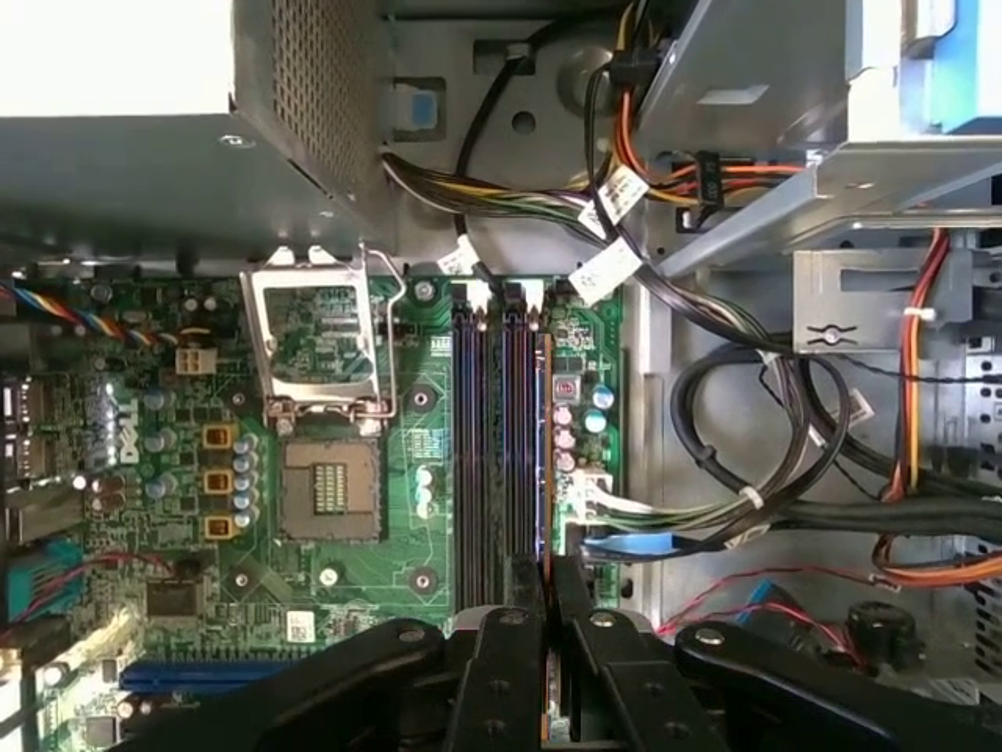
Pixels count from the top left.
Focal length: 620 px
Of the two upright gridlines in a rule-of-thirds overlay, which one, right or left, is more distant from the processor socket?
right
Want the processor socket closer to the image centre? Push it from which side, left or right?
left
